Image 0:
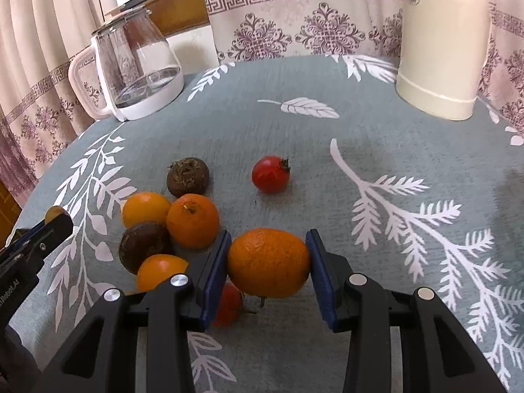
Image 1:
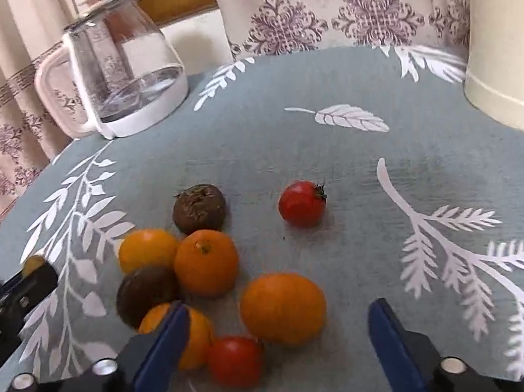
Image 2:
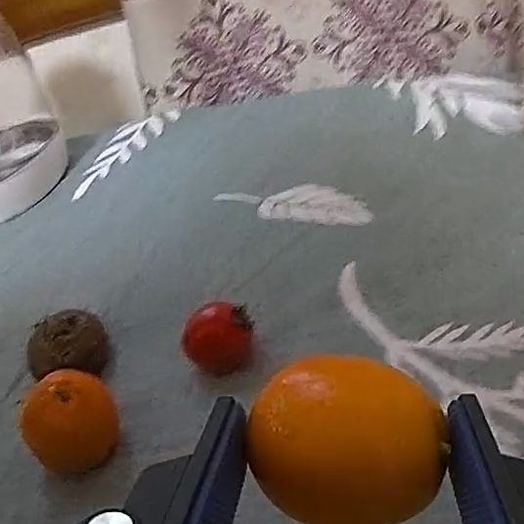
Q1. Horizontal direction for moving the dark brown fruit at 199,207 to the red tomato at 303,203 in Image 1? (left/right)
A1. right

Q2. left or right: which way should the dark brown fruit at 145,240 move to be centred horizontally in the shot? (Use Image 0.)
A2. right

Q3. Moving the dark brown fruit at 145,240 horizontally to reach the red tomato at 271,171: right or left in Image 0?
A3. right

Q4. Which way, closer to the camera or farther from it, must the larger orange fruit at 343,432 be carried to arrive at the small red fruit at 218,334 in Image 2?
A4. farther

